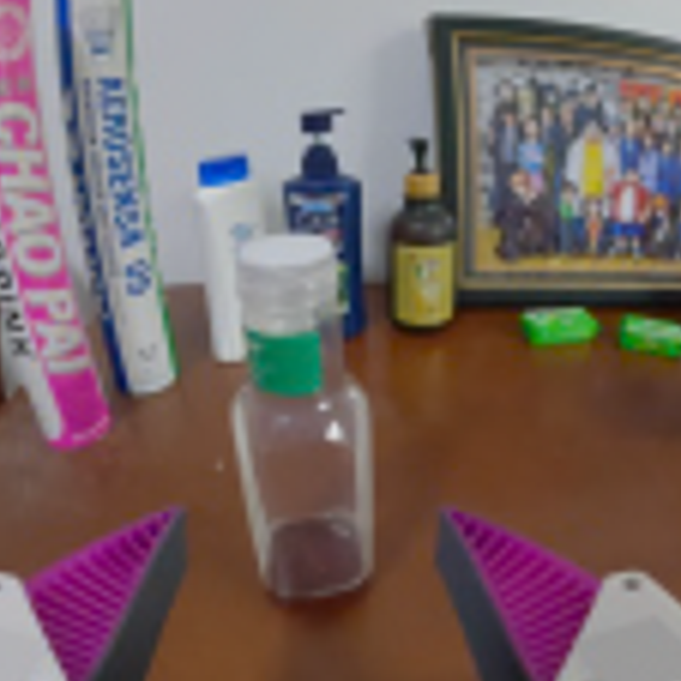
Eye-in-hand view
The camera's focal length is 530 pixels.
* **can see the brown wooden table:** Y.
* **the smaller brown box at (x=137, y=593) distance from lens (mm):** Not visible.
* **small amber bottle position in the image:** (x=424, y=238)
* **pixel of the dark blue pump bottle:** (x=328, y=219)
* **the spot at (x=268, y=63) z-depth (mm):** 576
* **the spot at (x=99, y=57) distance from lens (mm):** 338
